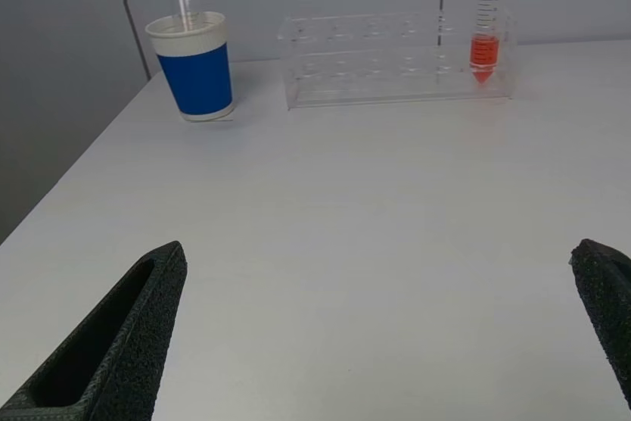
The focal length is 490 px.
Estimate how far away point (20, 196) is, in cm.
91.3
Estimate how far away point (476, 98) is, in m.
0.510
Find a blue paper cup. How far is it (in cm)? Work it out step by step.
Pixel: (188, 38)
Opposite edges: (164, 71), (227, 63)
Span in the image = sqrt((227 - 164)**2 + (71 - 63)**2) = 64 px
Physical span ~ 6.3 cm
Depth = focal length * physical span / span in the image = 490 * 6.3 / 64 = 48.2 cm
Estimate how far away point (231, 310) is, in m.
0.299
